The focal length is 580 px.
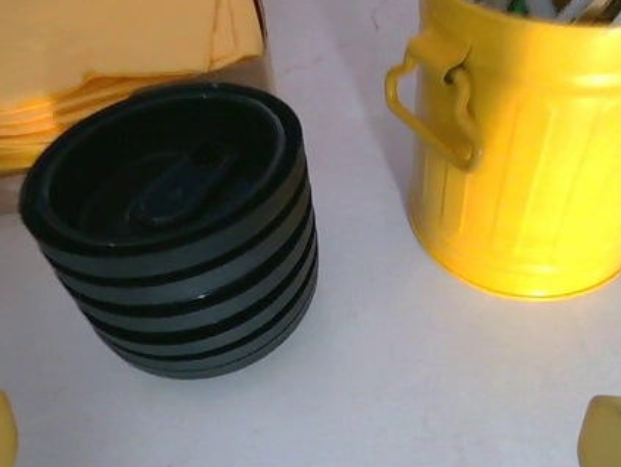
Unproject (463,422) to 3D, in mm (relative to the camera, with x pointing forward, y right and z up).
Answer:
(193, 50, -62)

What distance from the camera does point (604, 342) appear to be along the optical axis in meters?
0.206

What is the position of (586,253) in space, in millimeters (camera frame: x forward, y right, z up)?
(201, 95, -7)

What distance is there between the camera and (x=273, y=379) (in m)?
0.208

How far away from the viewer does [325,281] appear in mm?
235

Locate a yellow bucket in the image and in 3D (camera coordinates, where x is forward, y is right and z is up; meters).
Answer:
[543,157], at (0.166, 0.067, 0.022)

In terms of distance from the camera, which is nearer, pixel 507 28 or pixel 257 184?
pixel 507 28

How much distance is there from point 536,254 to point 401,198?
0.237 ft

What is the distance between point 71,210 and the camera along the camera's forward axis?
18.9 cm

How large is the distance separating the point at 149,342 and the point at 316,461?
0.066 metres

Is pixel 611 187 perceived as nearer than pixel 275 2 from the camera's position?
Yes

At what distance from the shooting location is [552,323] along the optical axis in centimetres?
21.2

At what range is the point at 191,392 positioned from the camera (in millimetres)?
208

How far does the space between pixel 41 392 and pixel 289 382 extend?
94mm

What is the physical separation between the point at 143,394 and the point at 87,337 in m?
0.037

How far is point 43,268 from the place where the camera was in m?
0.252

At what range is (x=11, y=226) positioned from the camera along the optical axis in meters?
0.270
